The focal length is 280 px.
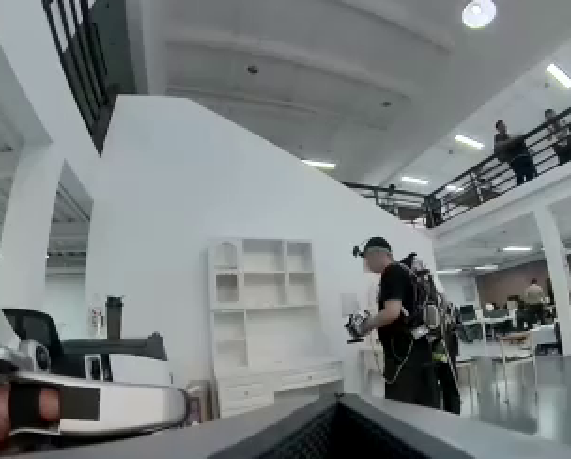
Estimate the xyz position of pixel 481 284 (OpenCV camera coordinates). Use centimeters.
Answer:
(682.4, 183.8, 830.9)

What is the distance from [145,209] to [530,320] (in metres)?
9.511

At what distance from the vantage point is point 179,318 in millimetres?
2573

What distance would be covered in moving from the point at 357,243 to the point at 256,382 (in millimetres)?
2083

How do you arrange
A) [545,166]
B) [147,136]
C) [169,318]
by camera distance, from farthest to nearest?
[545,166]
[147,136]
[169,318]

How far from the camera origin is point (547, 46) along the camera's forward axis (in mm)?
3509

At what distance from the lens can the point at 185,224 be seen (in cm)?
295.5

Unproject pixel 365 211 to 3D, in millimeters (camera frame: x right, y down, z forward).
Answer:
(1056, -252, 3695)

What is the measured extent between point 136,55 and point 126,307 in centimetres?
415.6

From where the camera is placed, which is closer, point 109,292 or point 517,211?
point 109,292

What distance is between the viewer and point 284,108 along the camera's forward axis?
24.562ft

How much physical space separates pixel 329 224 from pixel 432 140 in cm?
536.9

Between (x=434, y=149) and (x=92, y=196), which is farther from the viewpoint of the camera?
(x=434, y=149)

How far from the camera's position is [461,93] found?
561.6 cm

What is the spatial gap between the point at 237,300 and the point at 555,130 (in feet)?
18.373

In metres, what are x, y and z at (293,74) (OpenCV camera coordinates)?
(0.110, -3.667, 6.437)

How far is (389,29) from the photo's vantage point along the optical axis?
5.112 m

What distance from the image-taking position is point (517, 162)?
4.197 metres

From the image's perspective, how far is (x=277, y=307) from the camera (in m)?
2.760

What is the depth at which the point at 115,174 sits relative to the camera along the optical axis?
304.0 cm

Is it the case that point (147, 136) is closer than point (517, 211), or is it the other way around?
point (147, 136)

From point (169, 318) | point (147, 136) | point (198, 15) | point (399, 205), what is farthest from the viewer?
point (399, 205)

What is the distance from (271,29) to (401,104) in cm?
389.9
